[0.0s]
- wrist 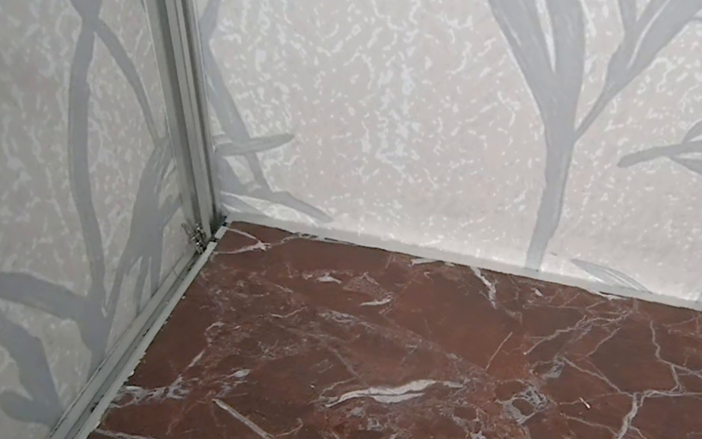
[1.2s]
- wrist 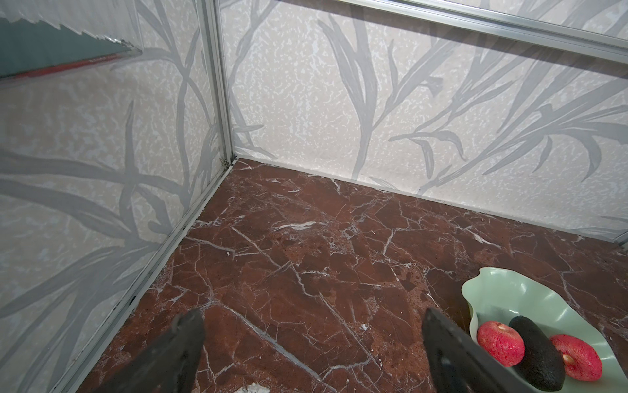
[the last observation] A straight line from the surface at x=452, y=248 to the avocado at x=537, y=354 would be 21.9 cm long.
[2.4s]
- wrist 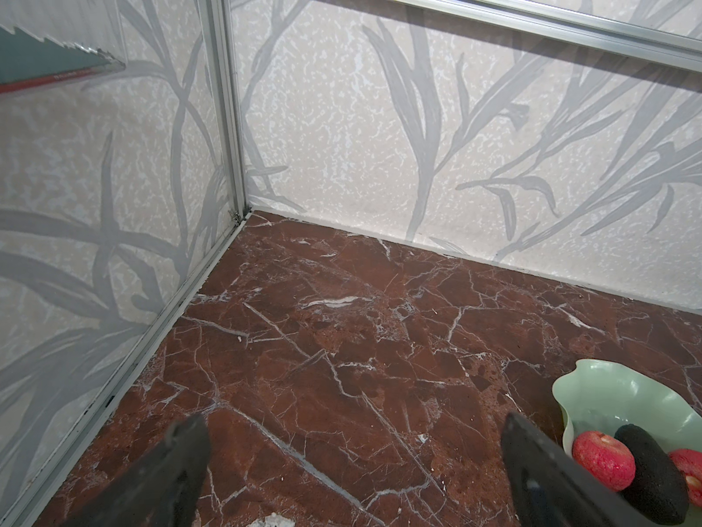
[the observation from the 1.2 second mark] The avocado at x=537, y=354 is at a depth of 33.4 cm.
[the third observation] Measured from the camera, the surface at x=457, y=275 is 59.5 cm away.
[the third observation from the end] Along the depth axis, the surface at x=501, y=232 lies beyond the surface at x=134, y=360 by 13.1 cm.
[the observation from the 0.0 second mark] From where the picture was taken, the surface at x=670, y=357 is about 53.0 cm away.
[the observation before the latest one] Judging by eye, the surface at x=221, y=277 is 39.9 cm from the camera.
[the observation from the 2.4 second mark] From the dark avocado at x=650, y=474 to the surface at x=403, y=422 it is 28.2 cm.
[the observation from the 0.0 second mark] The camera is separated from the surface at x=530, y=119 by 58.0 cm.
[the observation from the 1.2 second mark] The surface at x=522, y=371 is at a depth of 34.3 cm.
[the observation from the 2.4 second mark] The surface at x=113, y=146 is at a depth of 35.5 cm.
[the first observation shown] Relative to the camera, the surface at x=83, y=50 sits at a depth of 51.7 cm.
